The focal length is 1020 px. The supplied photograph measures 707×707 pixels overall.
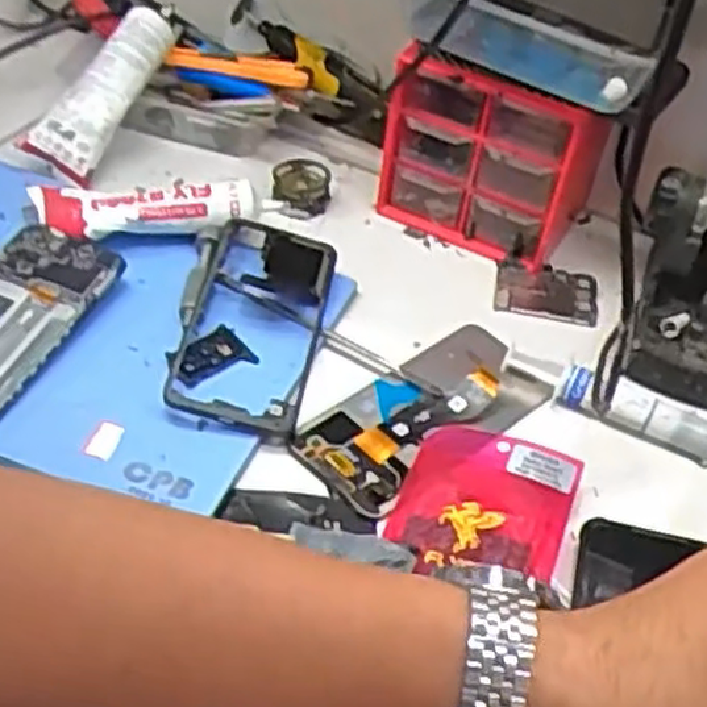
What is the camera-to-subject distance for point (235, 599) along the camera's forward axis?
32.9 cm

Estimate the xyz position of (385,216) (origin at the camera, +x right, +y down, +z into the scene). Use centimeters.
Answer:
(2.2, -9.4, 70.5)

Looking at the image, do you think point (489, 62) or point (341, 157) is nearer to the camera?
point (489, 62)

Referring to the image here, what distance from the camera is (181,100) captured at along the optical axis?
78.0 centimetres

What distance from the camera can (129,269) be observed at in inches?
24.61

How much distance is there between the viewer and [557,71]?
0.578 m

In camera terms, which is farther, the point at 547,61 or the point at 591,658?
the point at 547,61

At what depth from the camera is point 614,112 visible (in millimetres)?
567

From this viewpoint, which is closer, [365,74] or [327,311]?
[327,311]

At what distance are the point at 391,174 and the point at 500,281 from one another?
11.3cm

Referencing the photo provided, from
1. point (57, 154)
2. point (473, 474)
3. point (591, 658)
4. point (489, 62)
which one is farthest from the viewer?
point (57, 154)

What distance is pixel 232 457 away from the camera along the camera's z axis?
53.6 centimetres

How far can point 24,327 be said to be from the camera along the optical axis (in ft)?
1.925

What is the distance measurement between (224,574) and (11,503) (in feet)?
0.252

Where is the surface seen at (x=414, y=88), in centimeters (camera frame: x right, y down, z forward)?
(3.8, -16.6, 64.9)

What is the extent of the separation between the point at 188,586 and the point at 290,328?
0.960 ft

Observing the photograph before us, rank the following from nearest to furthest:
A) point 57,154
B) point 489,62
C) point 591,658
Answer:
point 591,658, point 489,62, point 57,154

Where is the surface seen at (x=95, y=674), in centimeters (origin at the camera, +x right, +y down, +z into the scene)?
(-8.5, 10.6, 33.0)

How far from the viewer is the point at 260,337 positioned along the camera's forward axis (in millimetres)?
600

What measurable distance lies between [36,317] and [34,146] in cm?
18.1

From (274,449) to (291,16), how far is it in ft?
1.299

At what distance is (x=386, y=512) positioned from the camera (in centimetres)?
51.7

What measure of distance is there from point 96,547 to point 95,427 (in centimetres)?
22.2
